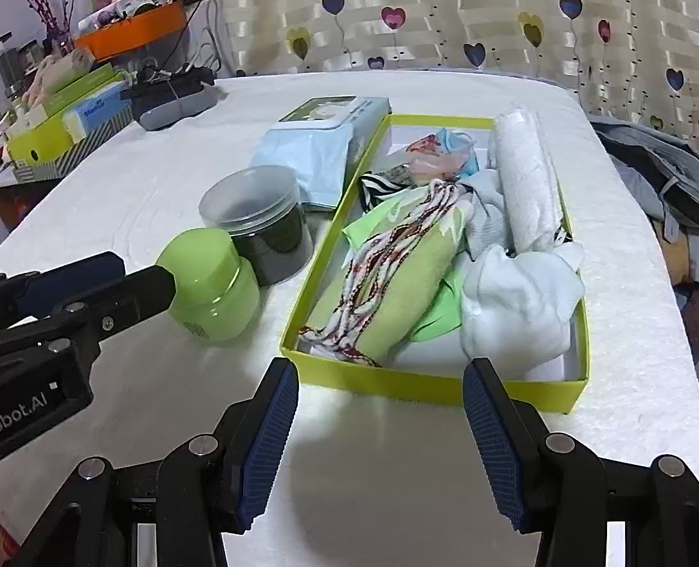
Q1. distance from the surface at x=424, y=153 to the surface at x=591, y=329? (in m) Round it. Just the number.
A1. 0.15

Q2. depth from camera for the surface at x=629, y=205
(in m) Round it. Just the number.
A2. 0.28

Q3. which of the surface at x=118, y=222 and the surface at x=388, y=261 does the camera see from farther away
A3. surface at x=118, y=222

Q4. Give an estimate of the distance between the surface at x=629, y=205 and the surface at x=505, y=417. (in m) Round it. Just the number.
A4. 0.30

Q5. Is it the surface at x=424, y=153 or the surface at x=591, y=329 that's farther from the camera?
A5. surface at x=424, y=153

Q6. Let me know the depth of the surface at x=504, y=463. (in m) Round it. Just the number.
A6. 0.08

